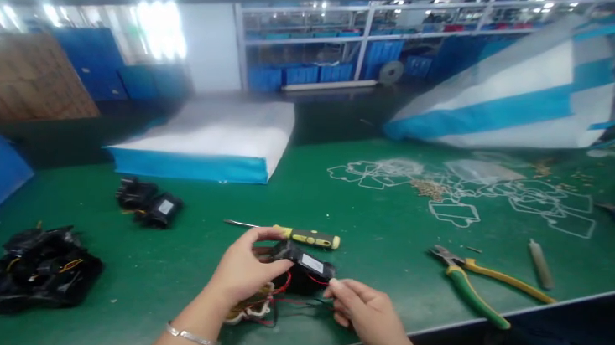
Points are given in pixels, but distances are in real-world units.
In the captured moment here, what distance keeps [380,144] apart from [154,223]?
0.71m

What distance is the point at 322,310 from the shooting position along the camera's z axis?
1.097ft

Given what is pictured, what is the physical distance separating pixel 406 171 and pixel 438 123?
0.743 ft

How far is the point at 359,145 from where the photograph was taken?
0.88m

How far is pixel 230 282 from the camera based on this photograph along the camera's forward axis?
0.26 metres

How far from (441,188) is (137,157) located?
0.70 meters

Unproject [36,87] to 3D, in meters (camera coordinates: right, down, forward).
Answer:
(-1.879, -0.794, 1.660)

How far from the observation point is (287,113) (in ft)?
2.91

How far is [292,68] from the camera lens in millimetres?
4158

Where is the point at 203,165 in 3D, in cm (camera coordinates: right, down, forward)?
(-24.0, -2.3, 58.4)

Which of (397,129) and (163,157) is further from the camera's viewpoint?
(397,129)

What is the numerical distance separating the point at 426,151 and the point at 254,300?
71.4 centimetres

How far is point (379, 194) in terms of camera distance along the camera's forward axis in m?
0.61

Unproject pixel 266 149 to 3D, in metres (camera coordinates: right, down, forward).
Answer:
(-0.095, -0.066, 0.598)

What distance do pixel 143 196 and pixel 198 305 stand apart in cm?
35.7

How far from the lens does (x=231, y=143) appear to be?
61.6 cm

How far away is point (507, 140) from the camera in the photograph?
77.7 cm

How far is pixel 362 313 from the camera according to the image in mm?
274

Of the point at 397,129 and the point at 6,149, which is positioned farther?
the point at 397,129

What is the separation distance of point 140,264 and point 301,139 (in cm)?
426.7
